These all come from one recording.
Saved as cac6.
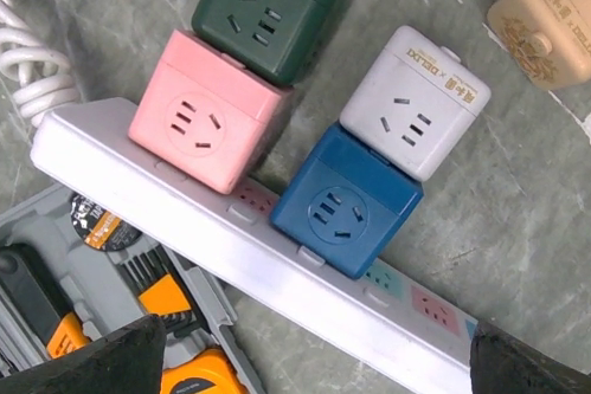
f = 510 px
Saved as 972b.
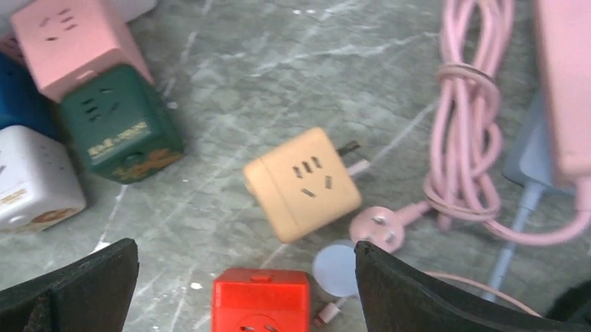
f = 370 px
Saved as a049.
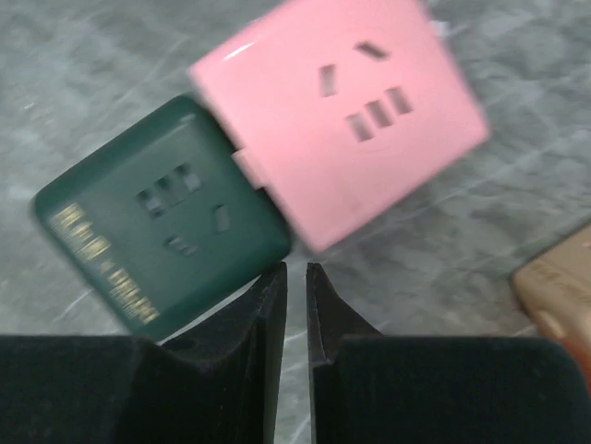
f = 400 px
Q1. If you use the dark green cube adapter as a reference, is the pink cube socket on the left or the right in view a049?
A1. right

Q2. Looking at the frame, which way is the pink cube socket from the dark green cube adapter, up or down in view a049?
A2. up

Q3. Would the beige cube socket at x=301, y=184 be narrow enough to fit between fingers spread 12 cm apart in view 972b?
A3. Yep

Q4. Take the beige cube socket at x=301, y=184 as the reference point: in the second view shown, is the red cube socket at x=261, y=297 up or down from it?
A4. down

